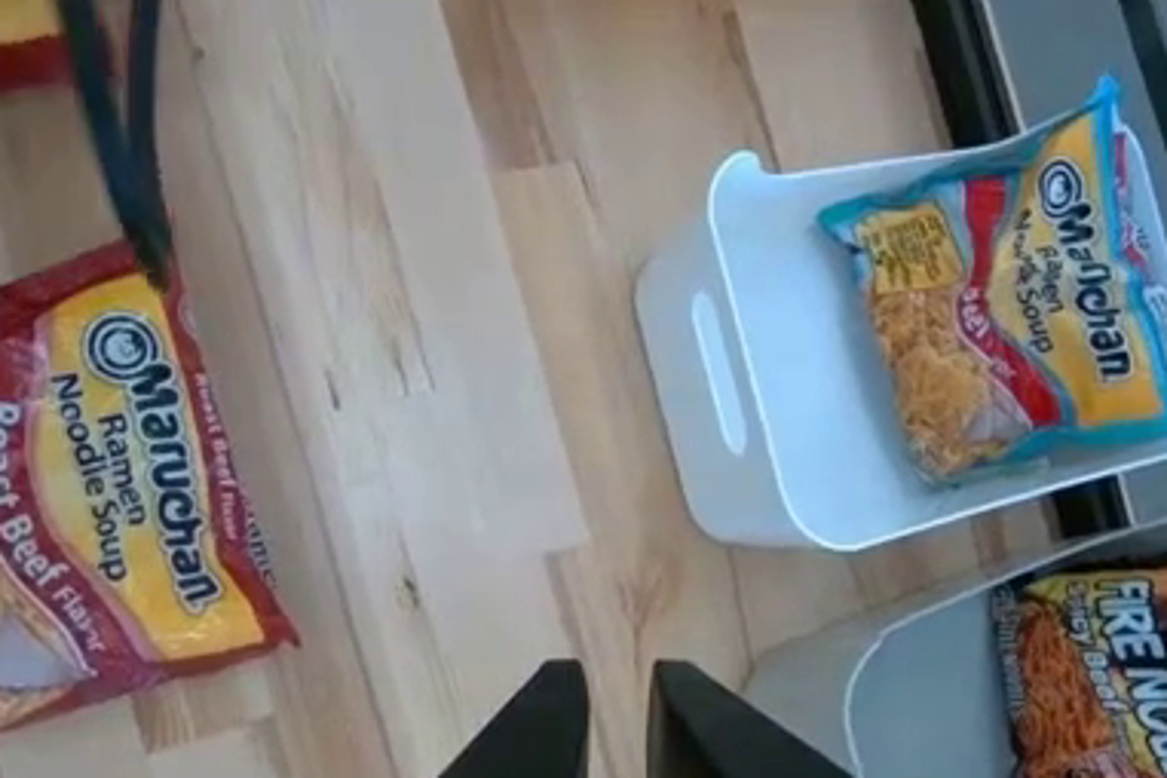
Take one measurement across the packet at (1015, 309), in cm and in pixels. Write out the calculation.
Actual size ≈ 12.4 cm
Opposite edges: (969, 155), (1057, 449)
Size in pixels = √((1057 - 969)² + (449 - 155)²) = 307 px
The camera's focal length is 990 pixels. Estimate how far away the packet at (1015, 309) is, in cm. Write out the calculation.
Distance from the camera = focal length × actual size / size in pixels = 990 × 12.4 / 307 = 40.0 cm
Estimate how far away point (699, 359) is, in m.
0.357
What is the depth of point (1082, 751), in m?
0.398
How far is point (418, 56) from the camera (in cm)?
38.5
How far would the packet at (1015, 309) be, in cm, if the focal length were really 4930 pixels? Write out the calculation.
Distance from the camera = focal length × actual size / size in pixels = 4930 × 12.4 / 307 = 199.1 cm
